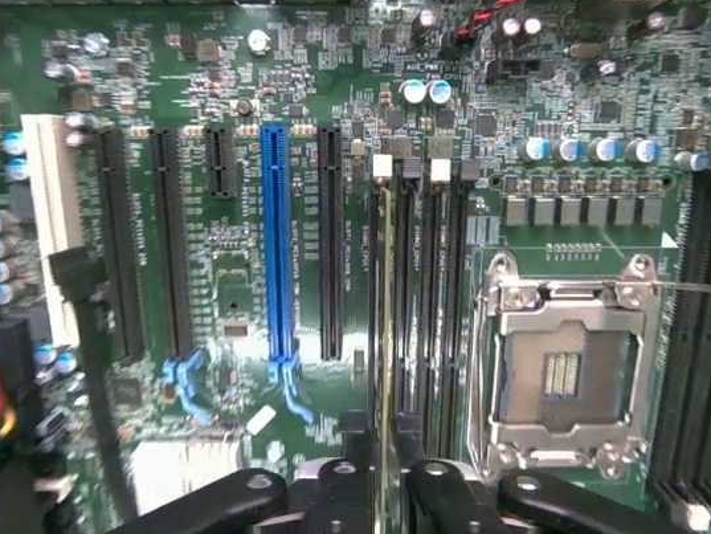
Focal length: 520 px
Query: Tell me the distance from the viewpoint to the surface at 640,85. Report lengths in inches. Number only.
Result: 7.6
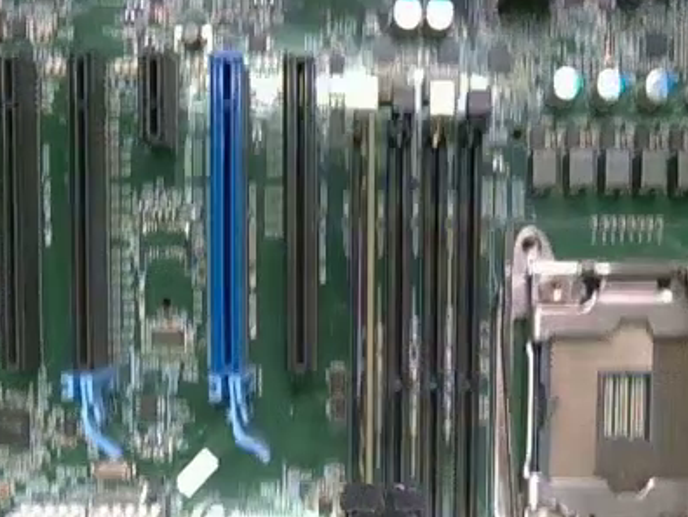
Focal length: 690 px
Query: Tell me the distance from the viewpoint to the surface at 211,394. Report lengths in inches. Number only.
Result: 7.4
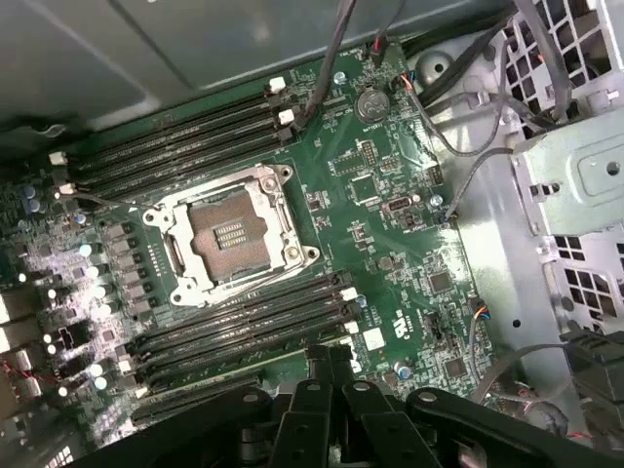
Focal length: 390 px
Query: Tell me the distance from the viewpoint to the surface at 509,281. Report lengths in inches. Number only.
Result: 10.5
